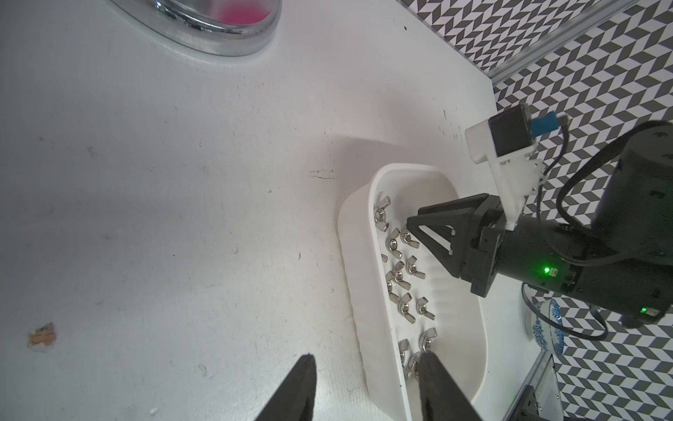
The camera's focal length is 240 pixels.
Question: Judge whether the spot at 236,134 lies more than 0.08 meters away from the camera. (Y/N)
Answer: Y.

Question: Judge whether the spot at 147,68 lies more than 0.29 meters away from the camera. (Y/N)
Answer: N.

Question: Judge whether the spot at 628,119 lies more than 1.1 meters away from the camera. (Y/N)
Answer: N.

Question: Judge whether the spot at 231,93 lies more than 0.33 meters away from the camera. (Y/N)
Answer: N.

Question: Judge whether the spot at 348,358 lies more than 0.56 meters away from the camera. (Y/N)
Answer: N.

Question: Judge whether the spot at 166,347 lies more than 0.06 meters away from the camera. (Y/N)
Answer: Y.

